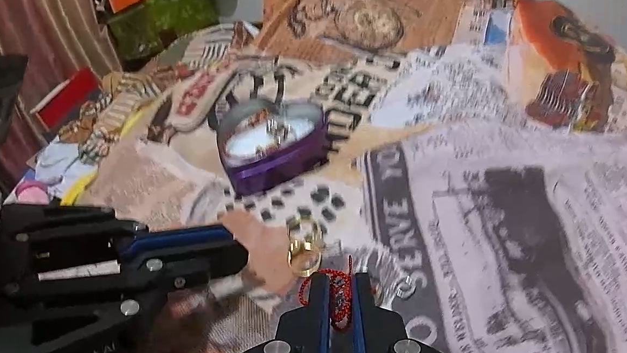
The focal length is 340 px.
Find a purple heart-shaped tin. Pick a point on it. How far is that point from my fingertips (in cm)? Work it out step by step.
Where the fingertips would meet: pixel (336, 293), depth ~ 12.9 cm
Purple heart-shaped tin: pixel (273, 154), depth ~ 25.7 cm
Ahead = object depth - fingertip depth = 25.7 - 12.9 = 12.8 cm
Right of the fingertips ~ -4.8 cm
Down from the fingertips ~ -7.3 cm
Total distance = sqrt(ahead**2 + right**2 + down**2) = sqrt(12.8**2 + (-4.8)**2 + (-7.3)**2) = 15.5 cm
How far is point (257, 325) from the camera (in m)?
0.151
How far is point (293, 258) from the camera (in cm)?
18.5
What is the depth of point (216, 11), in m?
1.571
